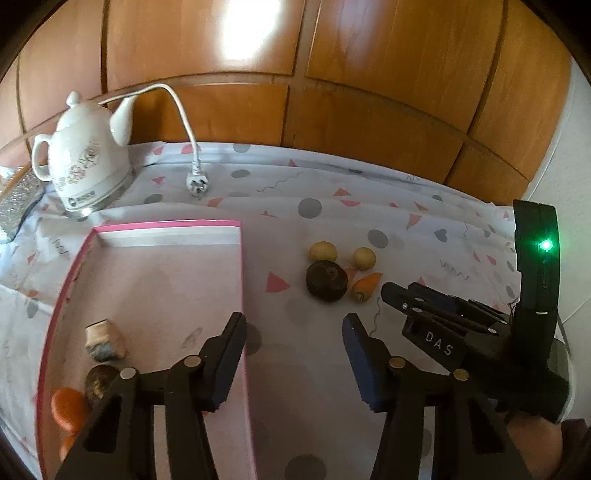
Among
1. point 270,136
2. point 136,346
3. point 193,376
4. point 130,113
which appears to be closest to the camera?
point 193,376

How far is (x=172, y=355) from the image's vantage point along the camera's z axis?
15.0 centimetres

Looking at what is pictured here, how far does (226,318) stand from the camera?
18.1 centimetres

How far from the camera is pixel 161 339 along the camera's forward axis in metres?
0.156

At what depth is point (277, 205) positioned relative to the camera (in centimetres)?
28.2

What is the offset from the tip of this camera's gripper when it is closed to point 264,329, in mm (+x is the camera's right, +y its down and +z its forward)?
(-24, 26, 52)

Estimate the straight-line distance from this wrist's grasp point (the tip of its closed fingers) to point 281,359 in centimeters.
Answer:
6.1

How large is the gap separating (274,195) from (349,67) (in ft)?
0.856

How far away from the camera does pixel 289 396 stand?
14.9 cm

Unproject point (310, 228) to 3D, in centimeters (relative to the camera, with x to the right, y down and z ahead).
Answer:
(2.1, -3.5, 27.7)

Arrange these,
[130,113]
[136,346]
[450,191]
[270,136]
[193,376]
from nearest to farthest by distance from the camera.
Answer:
1. [193,376]
2. [136,346]
3. [130,113]
4. [270,136]
5. [450,191]

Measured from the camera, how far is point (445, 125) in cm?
33.1

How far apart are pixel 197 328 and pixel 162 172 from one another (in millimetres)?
291

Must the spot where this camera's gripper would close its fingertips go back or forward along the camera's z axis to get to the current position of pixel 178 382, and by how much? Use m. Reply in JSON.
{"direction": "back", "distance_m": 0.068}

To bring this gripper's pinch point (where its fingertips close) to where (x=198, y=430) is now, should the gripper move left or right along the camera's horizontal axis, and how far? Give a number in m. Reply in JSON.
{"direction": "left", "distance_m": 0.026}

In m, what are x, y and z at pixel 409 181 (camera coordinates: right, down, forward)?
(0.242, -0.157, 0.409)

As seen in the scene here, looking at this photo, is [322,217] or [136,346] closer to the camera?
[136,346]

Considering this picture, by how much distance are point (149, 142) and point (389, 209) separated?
0.448m

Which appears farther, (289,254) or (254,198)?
(254,198)

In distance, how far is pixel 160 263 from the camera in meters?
0.204

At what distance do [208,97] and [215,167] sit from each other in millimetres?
133

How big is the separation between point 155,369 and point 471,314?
0.863 ft

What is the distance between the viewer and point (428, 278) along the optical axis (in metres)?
0.262

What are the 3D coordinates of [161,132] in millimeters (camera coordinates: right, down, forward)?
(-251, -237, 332)

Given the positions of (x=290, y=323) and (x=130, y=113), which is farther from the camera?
(x=130, y=113)

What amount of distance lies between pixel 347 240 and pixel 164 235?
0.214 m

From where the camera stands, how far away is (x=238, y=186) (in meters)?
0.316
